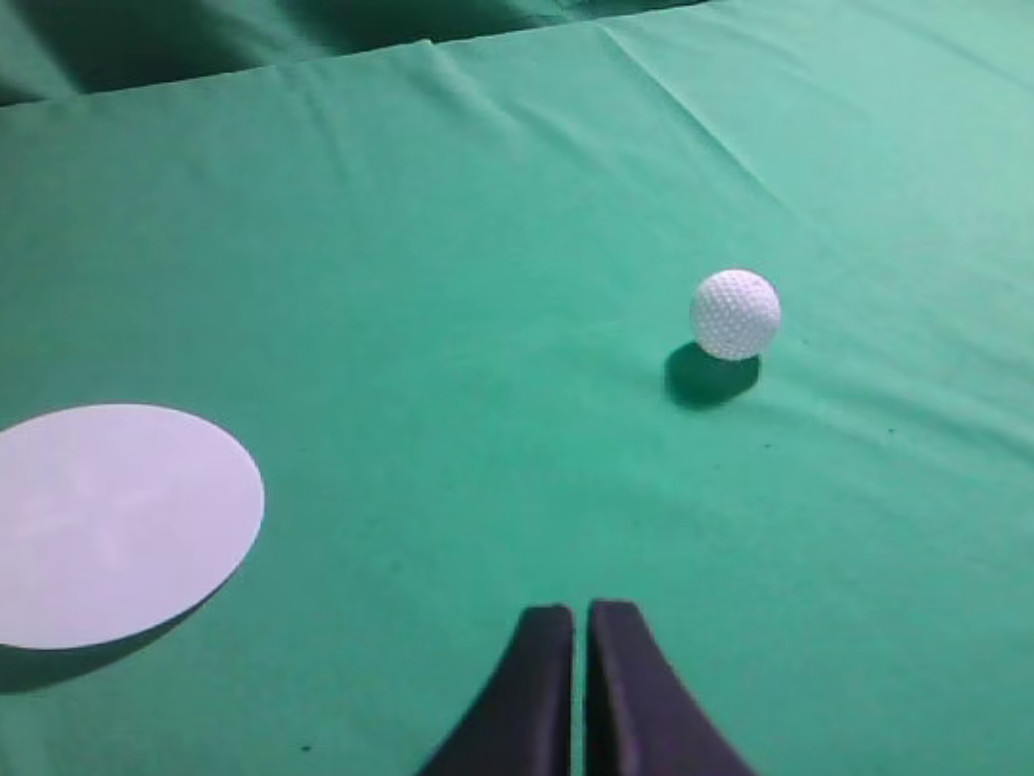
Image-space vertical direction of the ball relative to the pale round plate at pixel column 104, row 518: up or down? Up
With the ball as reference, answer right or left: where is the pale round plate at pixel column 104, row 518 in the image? Left
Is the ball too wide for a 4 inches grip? No
